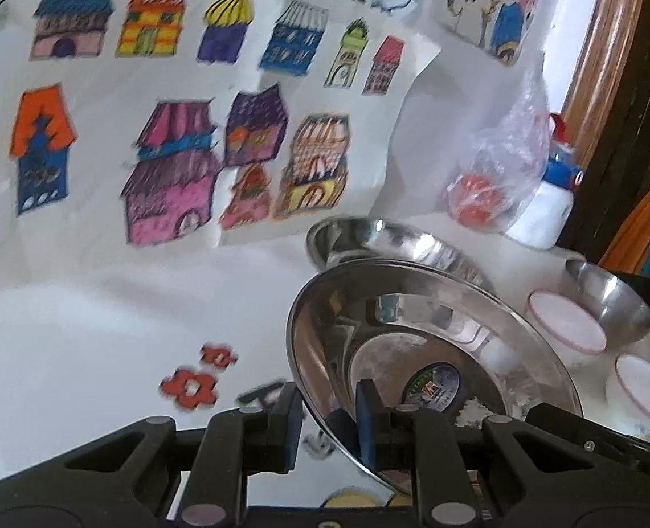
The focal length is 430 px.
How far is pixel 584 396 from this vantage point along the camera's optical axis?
30.3 centimetres

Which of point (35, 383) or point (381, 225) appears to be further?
point (381, 225)

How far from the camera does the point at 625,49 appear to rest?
0.49m

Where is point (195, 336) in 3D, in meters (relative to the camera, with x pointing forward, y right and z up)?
(0.256, -0.081, -0.045)

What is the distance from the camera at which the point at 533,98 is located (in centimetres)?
49.1

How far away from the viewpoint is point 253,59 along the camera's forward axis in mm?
287

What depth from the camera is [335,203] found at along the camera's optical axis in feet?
1.41

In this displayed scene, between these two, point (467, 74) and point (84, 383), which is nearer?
point (84, 383)

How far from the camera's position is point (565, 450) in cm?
7.4

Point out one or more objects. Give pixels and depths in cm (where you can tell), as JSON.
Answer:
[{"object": "shiny steel plate", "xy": [415, 329], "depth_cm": 22.1}, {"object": "blue cap", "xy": [560, 173], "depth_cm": 52.3}, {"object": "steel bowl", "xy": [609, 301]}]

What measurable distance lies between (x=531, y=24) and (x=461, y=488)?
687 millimetres

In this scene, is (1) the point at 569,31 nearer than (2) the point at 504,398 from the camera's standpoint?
No

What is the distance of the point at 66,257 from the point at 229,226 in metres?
0.14

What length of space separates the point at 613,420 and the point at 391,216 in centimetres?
34.3

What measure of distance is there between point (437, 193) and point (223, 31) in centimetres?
39.0

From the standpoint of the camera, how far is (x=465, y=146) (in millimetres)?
552

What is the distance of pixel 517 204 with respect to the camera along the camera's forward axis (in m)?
0.54

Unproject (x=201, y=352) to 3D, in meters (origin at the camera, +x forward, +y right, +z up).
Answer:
(0.246, -0.075, -0.053)
